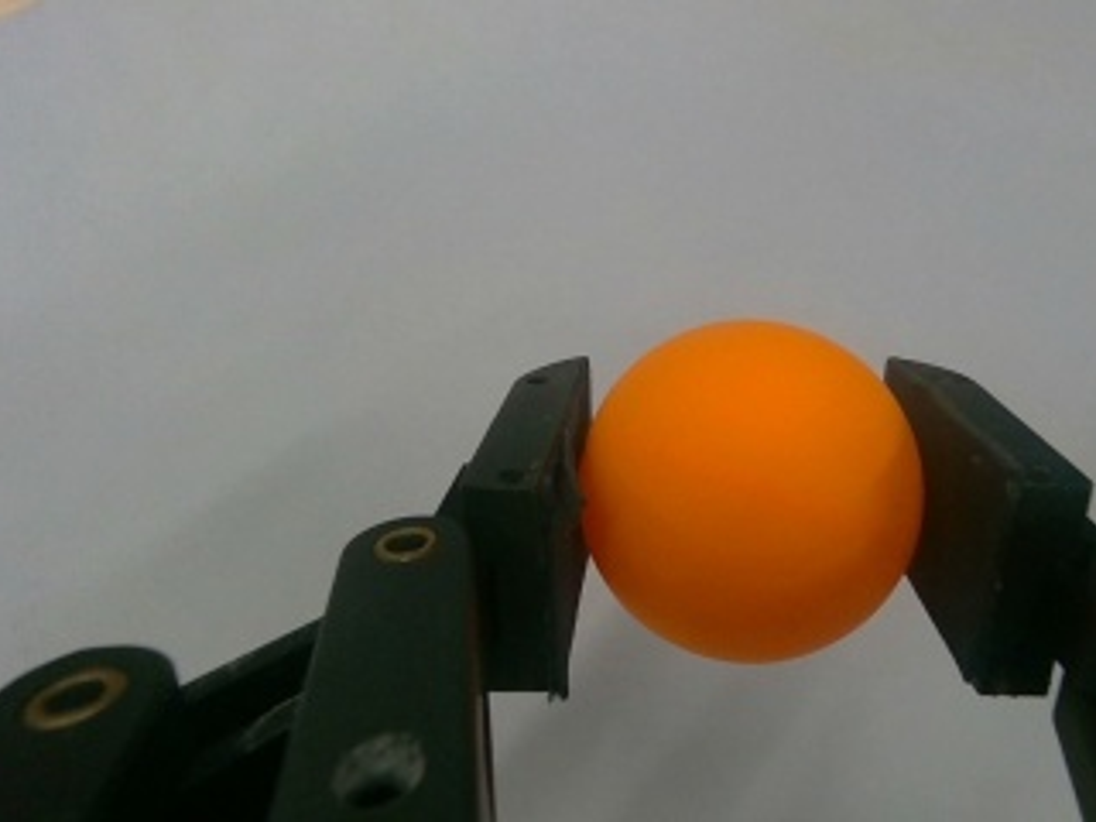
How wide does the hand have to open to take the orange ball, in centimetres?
~4.1 cm
